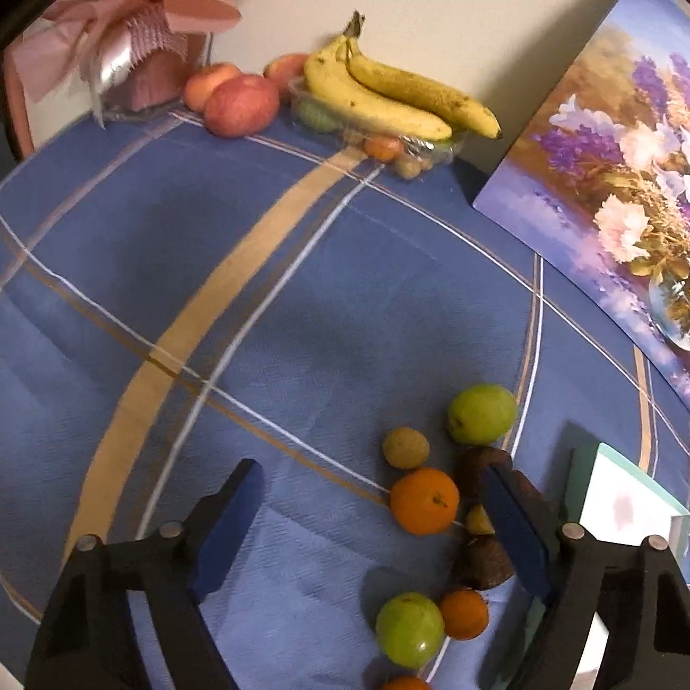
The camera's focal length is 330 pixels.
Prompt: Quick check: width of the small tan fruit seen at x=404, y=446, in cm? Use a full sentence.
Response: The small tan fruit seen at x=404, y=446 is approximately 2.7 cm in width.

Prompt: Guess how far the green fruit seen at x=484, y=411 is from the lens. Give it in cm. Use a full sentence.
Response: From the lens, the green fruit seen at x=484, y=411 is about 18.5 cm away.

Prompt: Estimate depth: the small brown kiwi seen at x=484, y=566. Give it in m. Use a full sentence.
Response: Seen from the camera, the small brown kiwi seen at x=484, y=566 lies at a depth of 0.155 m.

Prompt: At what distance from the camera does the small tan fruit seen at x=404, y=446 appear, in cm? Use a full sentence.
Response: Along the camera's viewing axis, the small tan fruit seen at x=404, y=446 is 17.5 cm out.

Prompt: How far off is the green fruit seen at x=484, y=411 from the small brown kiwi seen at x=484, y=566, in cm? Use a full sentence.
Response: The direct distance between the small brown kiwi seen at x=484, y=566 and the green fruit seen at x=484, y=411 works out to 9.3 cm.

